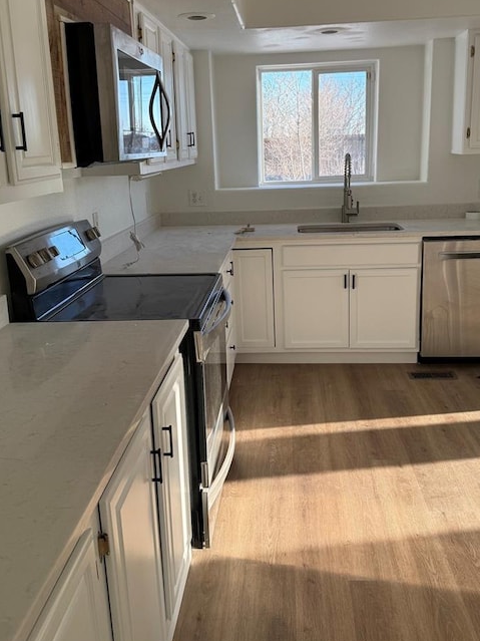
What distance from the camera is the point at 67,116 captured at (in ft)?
6.11

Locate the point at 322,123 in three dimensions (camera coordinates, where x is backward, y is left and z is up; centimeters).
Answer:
(-431, -62, 147)

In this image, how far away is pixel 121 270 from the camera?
285cm

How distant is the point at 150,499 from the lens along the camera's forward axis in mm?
1541

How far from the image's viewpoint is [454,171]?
13.6ft

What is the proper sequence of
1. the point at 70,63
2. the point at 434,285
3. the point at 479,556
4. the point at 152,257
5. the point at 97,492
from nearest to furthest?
the point at 97,492 < the point at 70,63 < the point at 479,556 < the point at 152,257 < the point at 434,285

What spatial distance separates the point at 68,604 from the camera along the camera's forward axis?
96 centimetres

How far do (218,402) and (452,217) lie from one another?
8.41ft

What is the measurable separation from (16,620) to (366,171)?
161 inches

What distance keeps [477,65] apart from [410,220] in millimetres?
1093

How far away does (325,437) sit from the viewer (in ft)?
9.99

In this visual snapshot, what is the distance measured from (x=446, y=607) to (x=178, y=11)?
8.99 ft

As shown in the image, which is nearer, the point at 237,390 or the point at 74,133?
the point at 74,133

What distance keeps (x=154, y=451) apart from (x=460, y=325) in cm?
279

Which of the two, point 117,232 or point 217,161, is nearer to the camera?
point 117,232

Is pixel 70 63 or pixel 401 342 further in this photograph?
pixel 401 342

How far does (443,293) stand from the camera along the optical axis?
3736 millimetres

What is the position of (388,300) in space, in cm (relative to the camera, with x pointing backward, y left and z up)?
(-380, -96, 13)

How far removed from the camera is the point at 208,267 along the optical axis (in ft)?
9.26

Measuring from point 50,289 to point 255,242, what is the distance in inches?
74.3

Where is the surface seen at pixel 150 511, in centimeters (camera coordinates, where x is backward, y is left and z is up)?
(-154, 23, -48)

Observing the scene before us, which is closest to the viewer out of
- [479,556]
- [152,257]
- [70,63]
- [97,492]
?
[97,492]

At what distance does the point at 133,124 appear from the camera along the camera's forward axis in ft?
7.02
